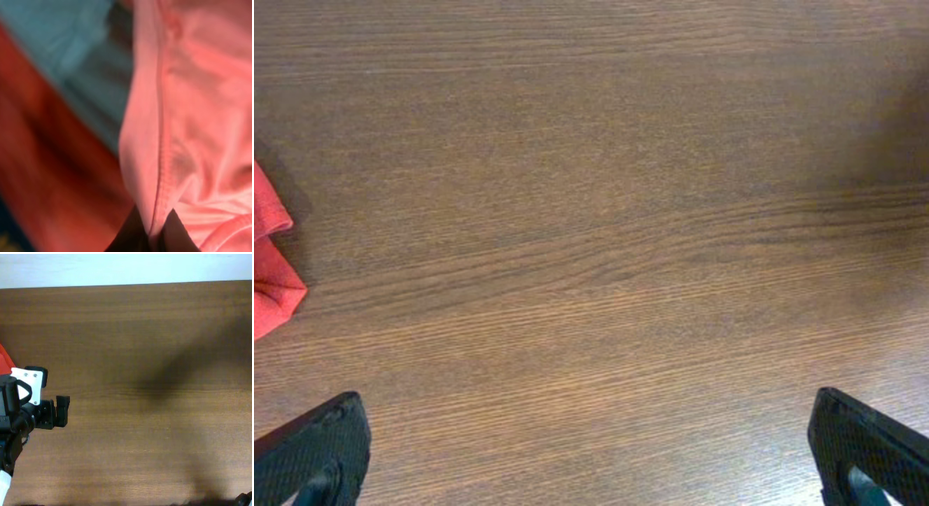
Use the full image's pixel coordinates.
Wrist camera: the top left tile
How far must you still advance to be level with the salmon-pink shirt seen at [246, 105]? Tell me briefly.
The approach-axis offset between the TCP and the salmon-pink shirt seen at [246, 105] is 4.4 inches.
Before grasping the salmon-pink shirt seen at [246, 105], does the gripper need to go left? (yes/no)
no
